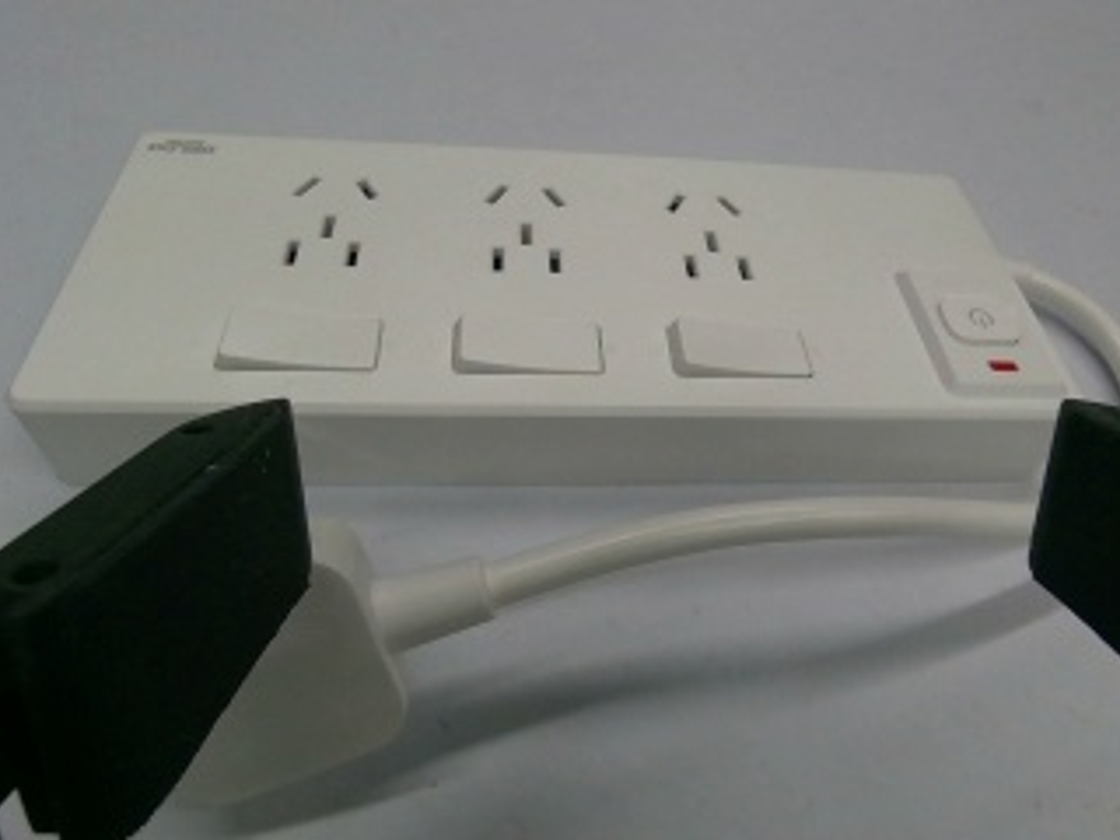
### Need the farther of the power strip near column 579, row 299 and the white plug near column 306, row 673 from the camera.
power strip

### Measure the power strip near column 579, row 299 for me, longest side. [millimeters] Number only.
249

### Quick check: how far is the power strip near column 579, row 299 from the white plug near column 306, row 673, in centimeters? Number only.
9.2

